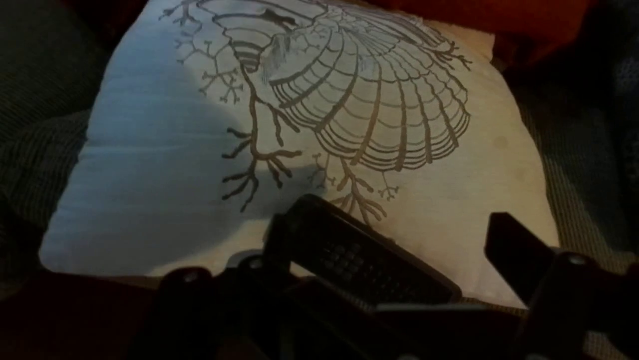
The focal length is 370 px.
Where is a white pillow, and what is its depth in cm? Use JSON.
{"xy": [150, 150], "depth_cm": 26.4}
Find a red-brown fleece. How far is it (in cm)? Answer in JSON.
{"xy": [523, 20], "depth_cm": 42.8}
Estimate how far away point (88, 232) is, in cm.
25.8
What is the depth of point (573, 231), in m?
0.454
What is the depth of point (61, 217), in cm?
25.7
